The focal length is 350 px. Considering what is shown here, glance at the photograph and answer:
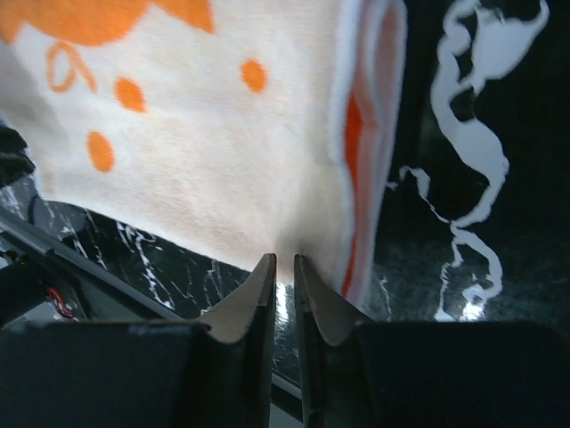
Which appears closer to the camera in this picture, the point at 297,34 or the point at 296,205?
the point at 297,34

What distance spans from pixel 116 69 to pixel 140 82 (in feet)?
0.045

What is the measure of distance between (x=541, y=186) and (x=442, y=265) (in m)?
0.042

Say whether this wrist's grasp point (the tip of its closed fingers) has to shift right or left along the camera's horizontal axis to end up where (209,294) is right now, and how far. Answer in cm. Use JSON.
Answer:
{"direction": "left", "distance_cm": 5.2}

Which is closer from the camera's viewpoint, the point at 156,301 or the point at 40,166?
the point at 40,166

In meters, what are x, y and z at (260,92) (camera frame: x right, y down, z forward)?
(-0.010, -0.044, 0.122)

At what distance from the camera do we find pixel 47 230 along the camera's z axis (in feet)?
1.244

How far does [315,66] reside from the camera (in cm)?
10.7

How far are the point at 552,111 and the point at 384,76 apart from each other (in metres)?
0.045

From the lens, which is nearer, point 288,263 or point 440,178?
point 440,178

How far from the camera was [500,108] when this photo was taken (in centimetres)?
9.6

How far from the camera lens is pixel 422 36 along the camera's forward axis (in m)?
0.099

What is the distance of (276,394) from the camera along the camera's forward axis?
0.832 ft

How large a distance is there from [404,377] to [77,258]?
418 millimetres

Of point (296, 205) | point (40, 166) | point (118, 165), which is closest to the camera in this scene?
point (296, 205)

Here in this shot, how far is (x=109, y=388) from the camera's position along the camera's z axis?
31mm

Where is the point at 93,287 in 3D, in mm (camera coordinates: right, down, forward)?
(-209, 75, 371)

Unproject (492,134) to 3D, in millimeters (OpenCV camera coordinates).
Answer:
(59, -24, 100)

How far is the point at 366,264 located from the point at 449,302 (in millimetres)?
34

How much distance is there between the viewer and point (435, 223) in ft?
0.402

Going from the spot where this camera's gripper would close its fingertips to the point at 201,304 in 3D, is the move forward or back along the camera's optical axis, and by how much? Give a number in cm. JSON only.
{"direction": "forward", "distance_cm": 10.2}

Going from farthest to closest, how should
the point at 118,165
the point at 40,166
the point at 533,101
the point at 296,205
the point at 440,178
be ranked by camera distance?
the point at 40,166 → the point at 118,165 → the point at 296,205 → the point at 440,178 → the point at 533,101

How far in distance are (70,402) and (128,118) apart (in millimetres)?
161

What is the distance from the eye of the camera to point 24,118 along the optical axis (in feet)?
0.704

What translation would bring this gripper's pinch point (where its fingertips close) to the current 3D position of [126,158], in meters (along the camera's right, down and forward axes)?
(-0.084, -0.051, 0.034)

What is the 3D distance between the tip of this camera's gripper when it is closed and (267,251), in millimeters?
15

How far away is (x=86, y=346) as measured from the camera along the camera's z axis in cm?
3.3
